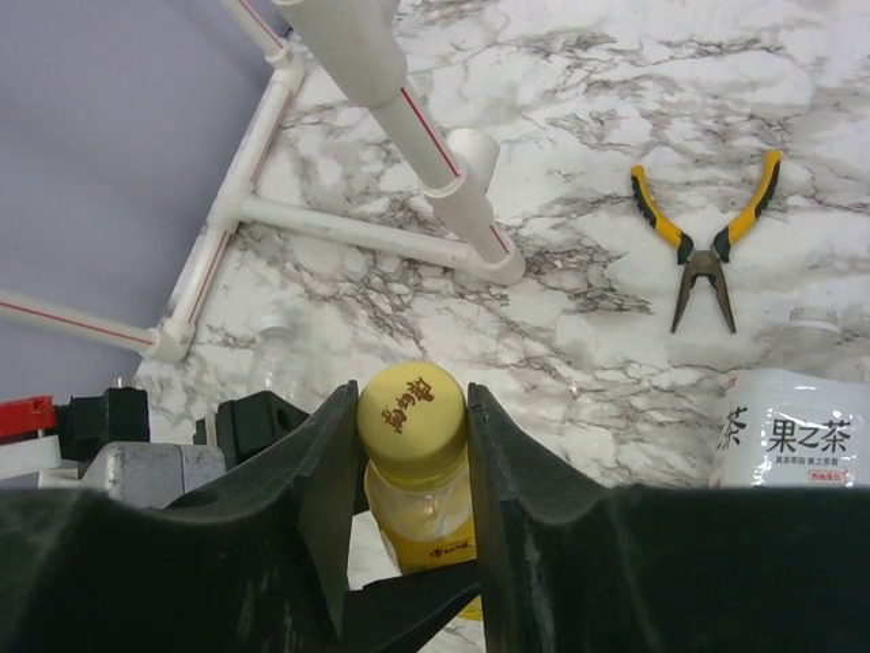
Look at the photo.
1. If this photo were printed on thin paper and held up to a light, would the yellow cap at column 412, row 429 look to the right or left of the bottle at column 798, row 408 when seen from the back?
Right.
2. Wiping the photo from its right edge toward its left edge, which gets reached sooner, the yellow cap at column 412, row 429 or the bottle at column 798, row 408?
The bottle.
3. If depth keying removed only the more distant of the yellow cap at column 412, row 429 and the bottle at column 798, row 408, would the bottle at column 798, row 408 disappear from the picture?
Yes.
